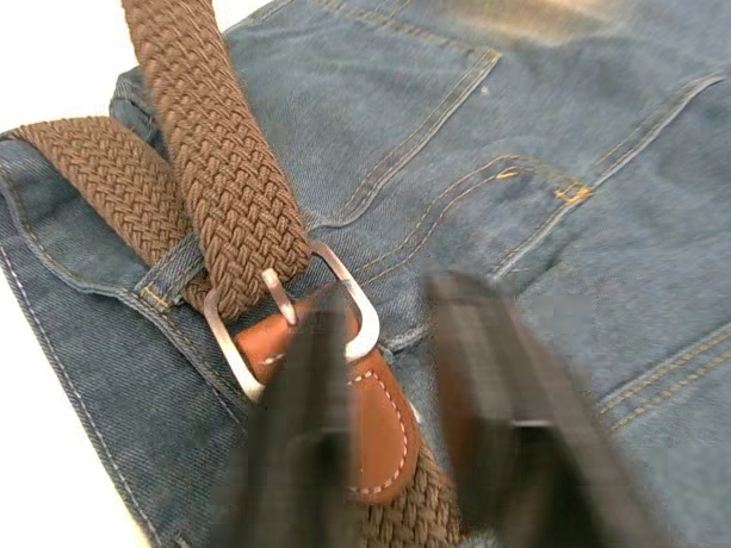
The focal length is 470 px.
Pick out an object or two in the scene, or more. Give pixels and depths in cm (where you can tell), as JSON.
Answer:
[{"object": "braided belt", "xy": [212, 169]}, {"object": "denim shorts", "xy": [482, 144], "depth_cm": 22.3}, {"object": "silver buckle", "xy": [293, 322]}]

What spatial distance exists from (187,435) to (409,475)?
7.9cm

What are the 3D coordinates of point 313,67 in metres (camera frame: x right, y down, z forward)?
(-0.030, -0.117, 0.262)

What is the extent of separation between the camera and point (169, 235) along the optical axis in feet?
0.484

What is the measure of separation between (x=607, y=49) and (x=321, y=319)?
271mm

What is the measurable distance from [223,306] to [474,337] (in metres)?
0.080

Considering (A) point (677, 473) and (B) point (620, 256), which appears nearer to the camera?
(A) point (677, 473)

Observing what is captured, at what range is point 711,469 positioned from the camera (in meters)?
0.146

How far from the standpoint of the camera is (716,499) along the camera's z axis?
141mm

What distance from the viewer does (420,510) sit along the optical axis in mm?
91

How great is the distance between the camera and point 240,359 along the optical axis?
11.3 cm

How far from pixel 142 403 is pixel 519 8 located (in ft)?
1.005

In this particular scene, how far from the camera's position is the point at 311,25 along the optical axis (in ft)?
0.943

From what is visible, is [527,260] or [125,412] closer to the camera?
[125,412]

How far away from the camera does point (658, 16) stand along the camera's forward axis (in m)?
0.290

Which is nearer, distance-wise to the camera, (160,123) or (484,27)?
(160,123)

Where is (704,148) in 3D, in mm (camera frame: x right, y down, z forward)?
(159, -59, 218)

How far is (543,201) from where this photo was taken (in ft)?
0.655
